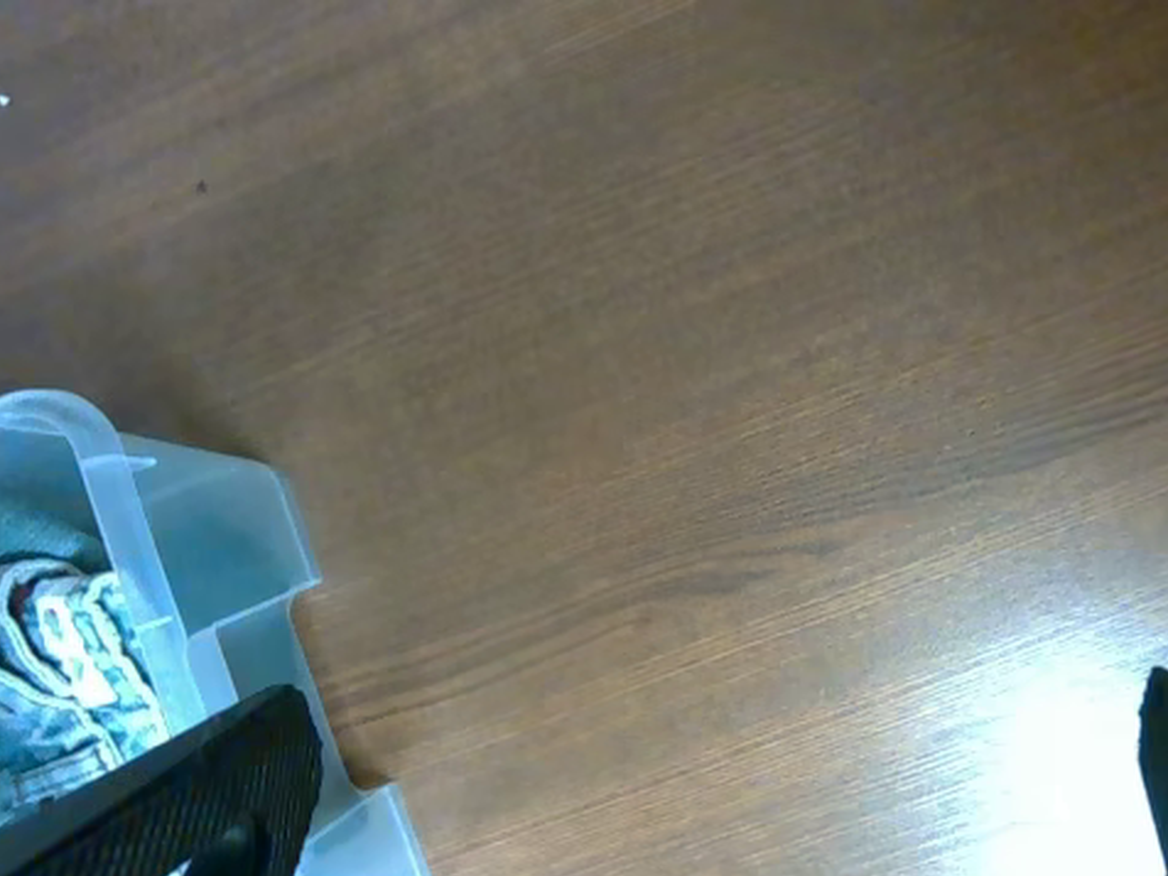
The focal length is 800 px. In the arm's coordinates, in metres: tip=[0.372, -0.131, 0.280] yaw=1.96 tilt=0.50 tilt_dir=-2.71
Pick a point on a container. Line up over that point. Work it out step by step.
Container: at (192, 511)
Spot straight below the gripper: (712, 553)
Error right in the image ≈ -0.194 m
Error up in the image ≈ 0.020 m
Image right, in the arm's axes = (cos(yaw), sin(yaw)) = (cos(1.96), sin(1.96)) = (-0.379, 0.925)
Image up, in the arm's axes = (-sin(yaw), cos(yaw)) = (-0.925, -0.379)
Move = error right × image right + error up × image up = -0.194 × (-0.379, 0.925) + 0.020 × (-0.925, -0.379) = (0.055, -0.187) m
Goal = tip + move = (0.372, -0.131) + (0.055, -0.187) = (0.427, -0.318) m
Length of the move = √(0.055² + (-0.187)²) = 0.195 m
Lined up to begin with (within 0.02 m)? 0.195 ≥ 0.02, so no
